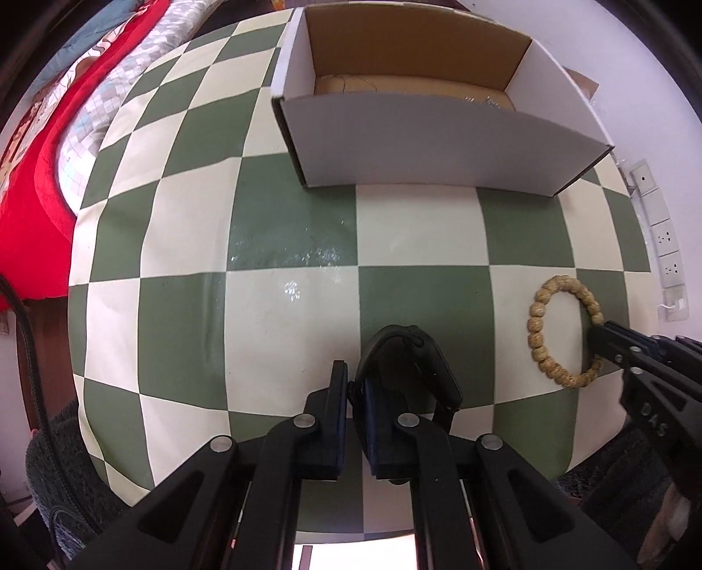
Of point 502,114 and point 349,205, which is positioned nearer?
point 502,114

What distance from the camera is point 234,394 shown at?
136 mm

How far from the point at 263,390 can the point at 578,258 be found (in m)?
0.227

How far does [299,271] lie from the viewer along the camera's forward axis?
145mm

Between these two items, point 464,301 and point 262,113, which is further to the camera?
point 262,113

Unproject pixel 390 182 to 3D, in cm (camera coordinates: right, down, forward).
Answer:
(2.2, -6.8, 14.9)

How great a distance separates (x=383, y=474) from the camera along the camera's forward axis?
0.067 metres

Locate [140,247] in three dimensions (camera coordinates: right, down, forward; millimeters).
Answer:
(-156, -37, 150)

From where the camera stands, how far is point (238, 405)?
0.444 ft

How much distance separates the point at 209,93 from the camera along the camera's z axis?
0.171 m

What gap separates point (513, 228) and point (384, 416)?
140mm

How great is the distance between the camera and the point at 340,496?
12.6 centimetres

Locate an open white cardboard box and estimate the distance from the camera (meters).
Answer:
(438,148), 0.116 meters

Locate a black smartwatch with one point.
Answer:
(417, 364)

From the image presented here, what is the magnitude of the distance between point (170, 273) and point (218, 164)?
8.3cm

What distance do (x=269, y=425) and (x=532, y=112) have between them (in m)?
0.286

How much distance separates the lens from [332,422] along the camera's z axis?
8.2cm

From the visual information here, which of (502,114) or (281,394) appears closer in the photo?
(502,114)

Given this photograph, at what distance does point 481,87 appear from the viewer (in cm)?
16.4

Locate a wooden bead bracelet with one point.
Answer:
[557,329]
